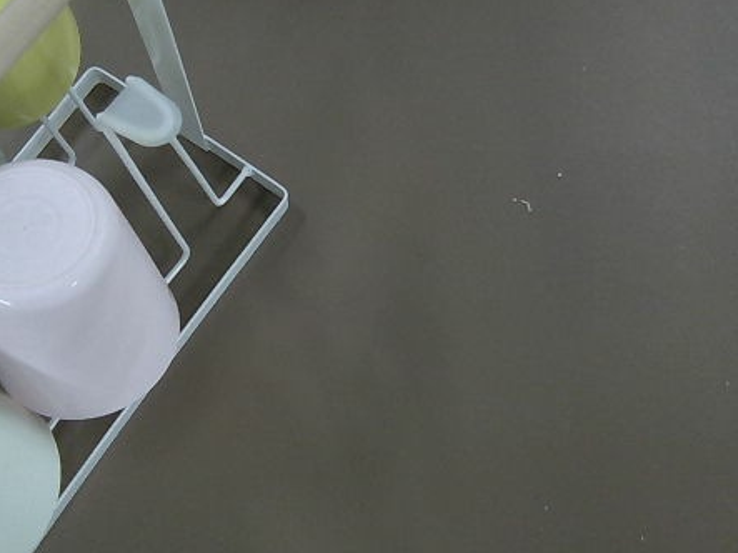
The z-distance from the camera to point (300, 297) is 400 mm.
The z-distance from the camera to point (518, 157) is 432 mm.
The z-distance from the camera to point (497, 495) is 380 mm.
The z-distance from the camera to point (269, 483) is 373 mm.
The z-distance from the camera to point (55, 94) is 335 mm.
